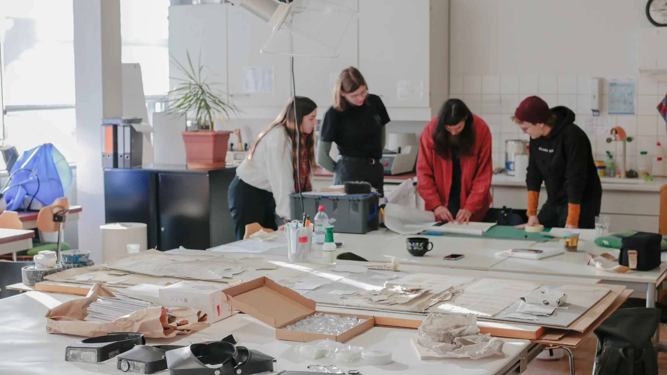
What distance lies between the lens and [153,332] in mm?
1909

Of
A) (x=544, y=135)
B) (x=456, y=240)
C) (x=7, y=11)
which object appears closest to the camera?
(x=456, y=240)

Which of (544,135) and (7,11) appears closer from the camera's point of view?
(544,135)

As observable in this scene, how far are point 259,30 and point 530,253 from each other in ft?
12.9

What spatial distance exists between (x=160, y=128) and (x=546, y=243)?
147 inches

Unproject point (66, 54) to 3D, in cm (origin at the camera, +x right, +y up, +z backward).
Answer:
(-217, 108, -592)

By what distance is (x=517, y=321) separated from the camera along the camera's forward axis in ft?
6.71

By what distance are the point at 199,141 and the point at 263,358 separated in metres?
3.65

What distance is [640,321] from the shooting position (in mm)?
2781

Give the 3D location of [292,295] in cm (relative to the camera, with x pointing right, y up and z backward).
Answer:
(-12, -33, -220)

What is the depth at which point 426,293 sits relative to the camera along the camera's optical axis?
7.71 feet

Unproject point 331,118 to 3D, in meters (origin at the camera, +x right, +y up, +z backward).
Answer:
(-0.01, 0.47, -4.94)

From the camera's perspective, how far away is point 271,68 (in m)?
6.43

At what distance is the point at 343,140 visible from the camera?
5035 millimetres

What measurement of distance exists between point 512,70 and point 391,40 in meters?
1.09

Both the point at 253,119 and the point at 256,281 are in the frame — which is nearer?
the point at 256,281

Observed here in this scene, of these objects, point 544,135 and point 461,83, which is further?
point 461,83

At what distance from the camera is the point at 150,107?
6.99m

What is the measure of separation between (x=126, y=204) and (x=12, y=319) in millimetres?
3270

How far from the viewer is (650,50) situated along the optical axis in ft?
18.6

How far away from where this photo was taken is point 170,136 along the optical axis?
616 centimetres

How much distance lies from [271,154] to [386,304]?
2.03 meters

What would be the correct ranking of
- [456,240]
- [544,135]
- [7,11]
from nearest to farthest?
[456,240] < [544,135] < [7,11]
